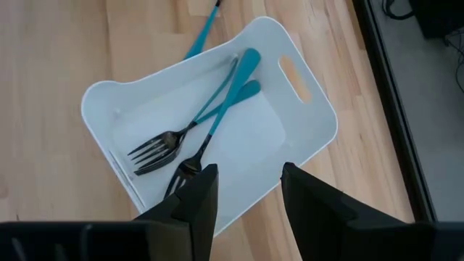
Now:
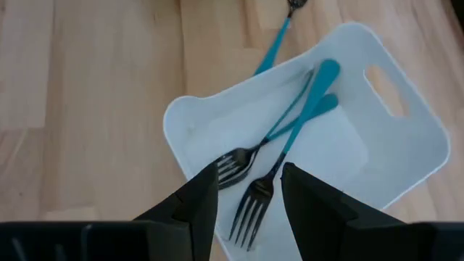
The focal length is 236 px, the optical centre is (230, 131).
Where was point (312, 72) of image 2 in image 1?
[237, 59]
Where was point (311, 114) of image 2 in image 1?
[235, 99]
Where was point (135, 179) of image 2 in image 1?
[56, 166]
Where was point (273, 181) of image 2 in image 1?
[201, 160]
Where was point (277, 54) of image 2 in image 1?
[206, 41]
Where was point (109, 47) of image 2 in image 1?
[15, 22]
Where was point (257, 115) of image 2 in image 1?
[186, 100]
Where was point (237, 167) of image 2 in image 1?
[165, 150]
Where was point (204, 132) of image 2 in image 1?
[132, 116]
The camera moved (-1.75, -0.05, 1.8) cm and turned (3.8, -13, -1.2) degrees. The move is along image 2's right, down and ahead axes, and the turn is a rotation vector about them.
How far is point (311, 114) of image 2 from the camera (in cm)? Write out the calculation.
Same point in image 1: (235, 99)
Lens distortion: small
Without the rotation = (235, 99) rotated by (-3.8, 13, 1.2) degrees = (290, 115)
Disparity in x = 290 - 311 = -21 px
Pixels from centre = 290 - 230 = 60 px
Depth = (focal length × move right - pixels from centre × move ahead) / disparity = (236 × (-1.75) - 60 × 1.8) / (-21) = (-413 - 108) / (-21) = -521 / (-21) = 24.8 cm
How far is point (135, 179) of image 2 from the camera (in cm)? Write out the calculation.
Same point in image 1: (56, 166)
Lens distortion: small
Without the rotation = (56, 166) rotated by (-3.8, 13, 1.2) degrees = (126, 174)
Disparity in x = 126 - 135 = -9 px, too small to triangulate
Estimated depth ≈ 22.1 cm
